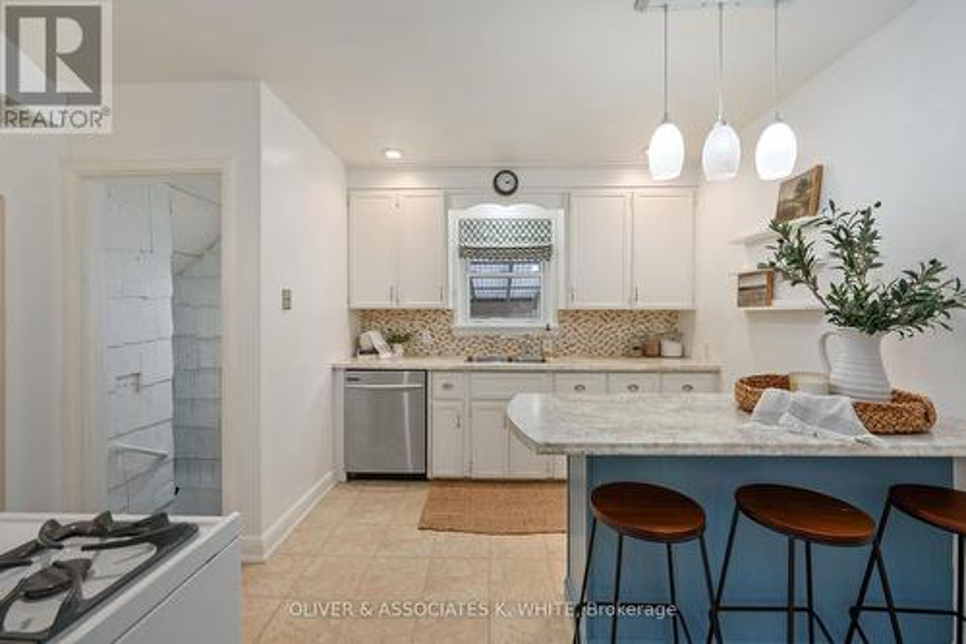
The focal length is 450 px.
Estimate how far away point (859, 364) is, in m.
1.617
